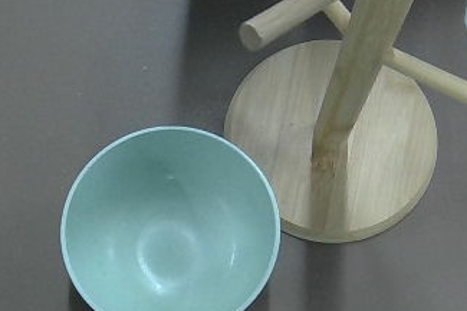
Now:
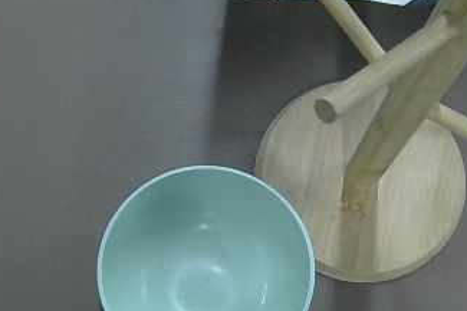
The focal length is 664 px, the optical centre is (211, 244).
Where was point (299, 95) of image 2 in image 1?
[267, 57]
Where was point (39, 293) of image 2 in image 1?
[9, 261]
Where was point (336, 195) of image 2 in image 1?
[306, 155]
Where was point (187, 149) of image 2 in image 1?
[154, 114]
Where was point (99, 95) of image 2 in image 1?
[66, 63]
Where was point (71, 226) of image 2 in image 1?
[39, 194]
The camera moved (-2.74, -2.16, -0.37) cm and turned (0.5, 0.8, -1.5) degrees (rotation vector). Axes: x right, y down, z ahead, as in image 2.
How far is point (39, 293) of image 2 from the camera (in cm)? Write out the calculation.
Same point in image 1: (9, 261)
Lens distortion: small
With the camera's turn undone = (9, 261) rotated by (-0.5, -0.8, 1.5) degrees = (-2, 261)
Disparity in x = -2 - 39 = -41 px
Pixels from centre = -2 - 211 = -213 px
Depth = (focal length · move right - pixels from centre · move ahead) / disparity = (664 · (-2.74) - (-213) · (-0.37)) / (-41) = (-1819.36 - 78.81) / (-41) = -1898.17 / (-41) = 46.3 cm
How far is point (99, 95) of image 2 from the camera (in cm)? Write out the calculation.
Same point in image 1: (66, 63)
Lens distortion: small
With the camera's turn undone = (66, 63) rotated by (-0.5, -0.8, 1.5) degrees = (61, 65)
Disparity in x = 61 - 99 = -38 px
Pixels from centre = 61 - 211 = -150 px
Depth = (focal length · move right - pixels from centre · move ahead) / disparity = (664 · (-2.74) - (-150) · (-0.37)) / (-38) = (-1819.36 - 55.5) / (-38) = -1874.86 / (-38) = 49.3 cm
